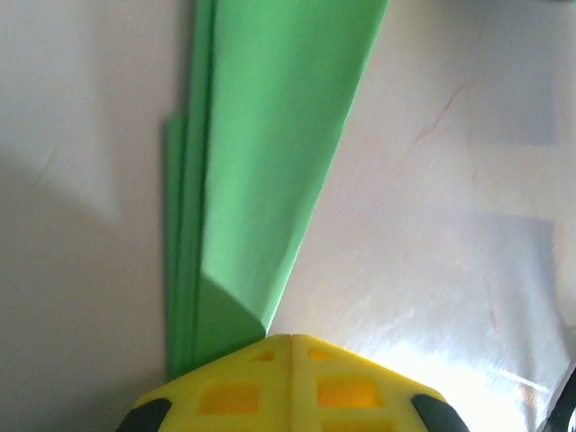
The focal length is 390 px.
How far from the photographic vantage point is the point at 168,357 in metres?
0.08

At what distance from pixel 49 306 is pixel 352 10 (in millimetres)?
92

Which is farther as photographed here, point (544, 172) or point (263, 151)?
point (544, 172)

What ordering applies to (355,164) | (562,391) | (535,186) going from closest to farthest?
(355,164) < (535,186) < (562,391)

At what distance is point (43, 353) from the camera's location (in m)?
0.06

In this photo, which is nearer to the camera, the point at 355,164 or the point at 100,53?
the point at 100,53

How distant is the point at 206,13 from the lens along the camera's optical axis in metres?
0.07

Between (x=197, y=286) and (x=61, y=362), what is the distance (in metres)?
0.03

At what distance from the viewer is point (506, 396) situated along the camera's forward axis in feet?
0.67

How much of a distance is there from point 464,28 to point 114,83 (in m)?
0.12

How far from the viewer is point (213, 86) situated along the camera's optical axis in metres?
0.07

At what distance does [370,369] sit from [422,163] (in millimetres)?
77

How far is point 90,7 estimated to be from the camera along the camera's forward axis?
0.06 meters

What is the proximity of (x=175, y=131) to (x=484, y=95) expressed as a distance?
0.13 meters

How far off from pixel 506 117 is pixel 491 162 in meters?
0.02

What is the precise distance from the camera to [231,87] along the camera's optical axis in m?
0.08

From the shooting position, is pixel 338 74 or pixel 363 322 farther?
pixel 363 322

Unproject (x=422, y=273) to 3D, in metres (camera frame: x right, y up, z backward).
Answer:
(0.047, -0.020, -0.135)

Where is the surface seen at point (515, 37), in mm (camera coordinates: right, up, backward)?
(95, 74, -160)

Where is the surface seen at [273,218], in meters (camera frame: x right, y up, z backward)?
(-0.003, -0.001, -0.088)

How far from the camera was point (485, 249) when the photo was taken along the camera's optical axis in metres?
0.17

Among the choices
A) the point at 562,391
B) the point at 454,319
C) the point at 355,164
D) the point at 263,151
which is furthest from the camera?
the point at 562,391

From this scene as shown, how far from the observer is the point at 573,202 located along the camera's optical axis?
24.2 cm
